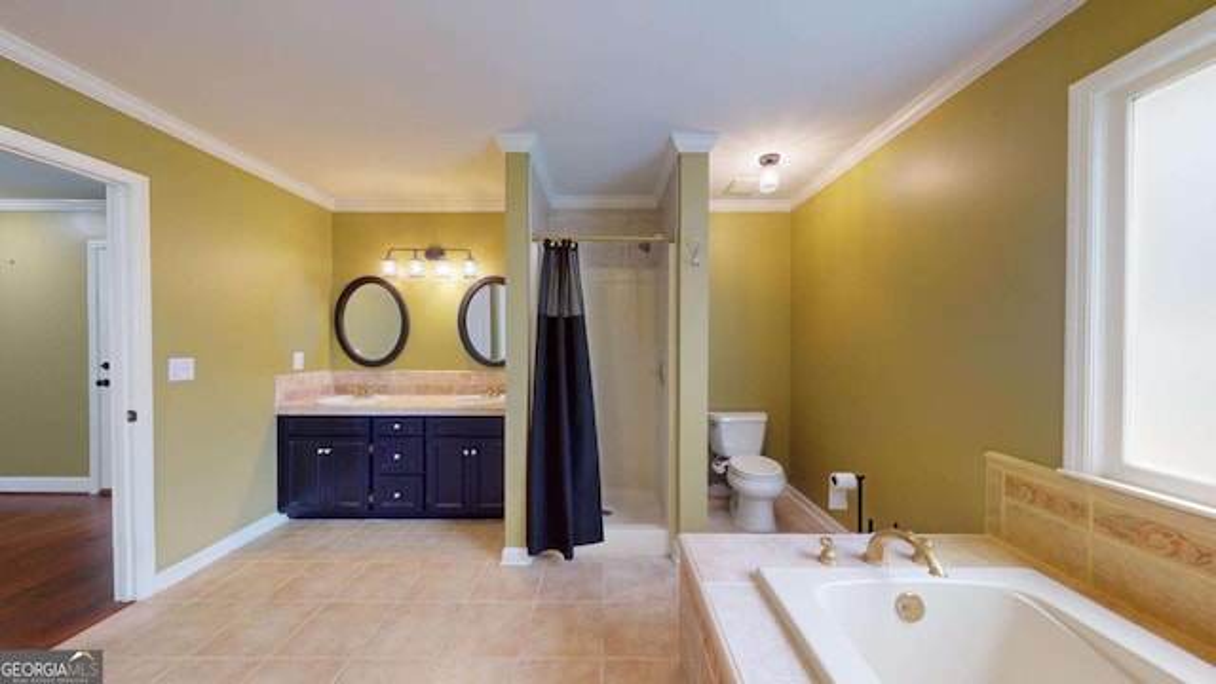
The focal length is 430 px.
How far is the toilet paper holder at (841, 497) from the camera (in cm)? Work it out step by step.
Endpoints: (855, 473), (856, 532)
Actual size ≈ 30.3 cm
Apparent size = √((856 - 855)² + (532 - 473)²) = 59 px
Distance from the camera = focal length · actual size / apparent size = 430 · 30.3 / 59 = 220.8 cm
